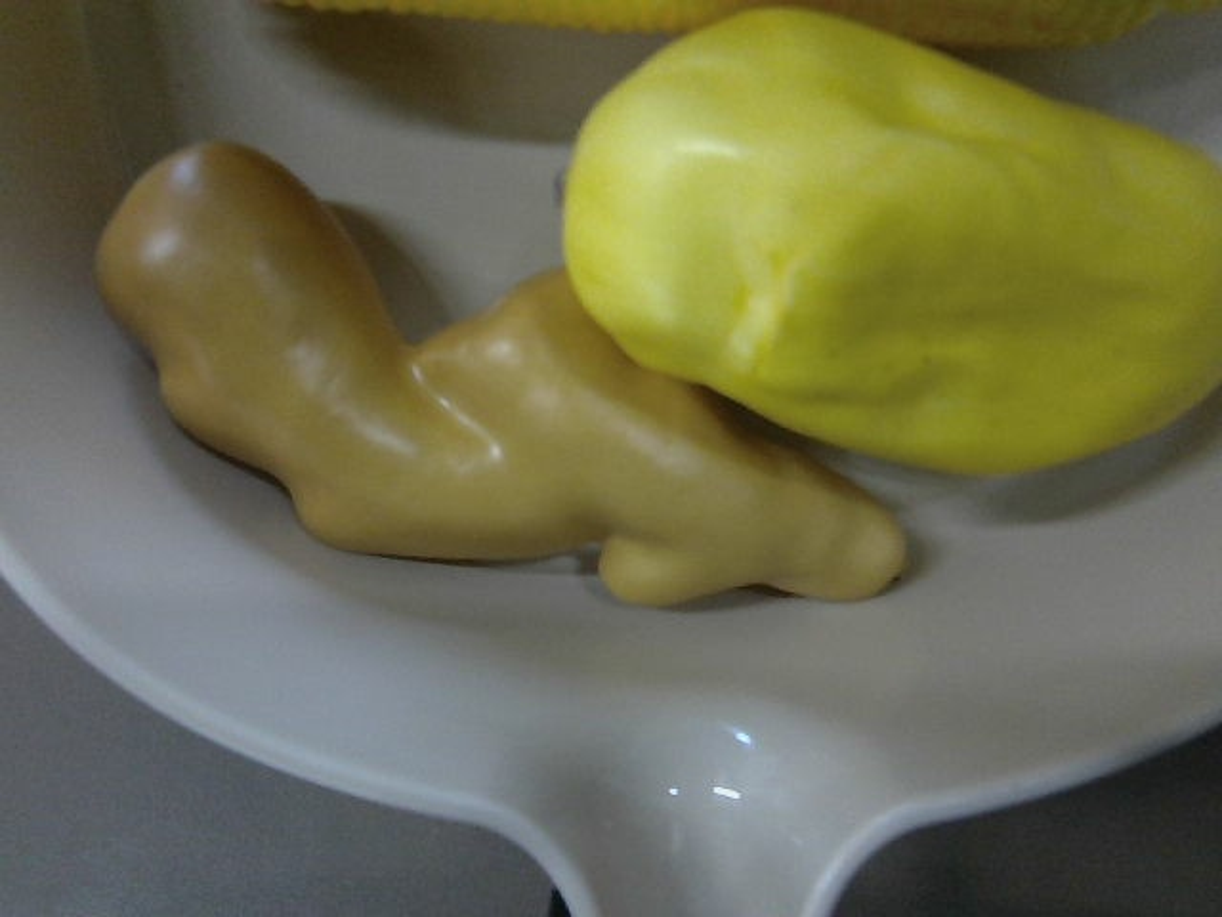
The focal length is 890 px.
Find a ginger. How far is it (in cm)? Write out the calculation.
Location: (499, 440)
Endpoints: (98, 271), (888, 585)
Size in the image = √((888 - 98)² + (585 - 271)²) = 850 px
Physical size ≈ 12.9 cm
Depth = focal length × physical size / size in the image = 890 × 12.9 / 850 = 13.5 cm
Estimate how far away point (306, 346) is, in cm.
13.0
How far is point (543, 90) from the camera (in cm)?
15.5
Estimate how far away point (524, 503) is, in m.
0.133
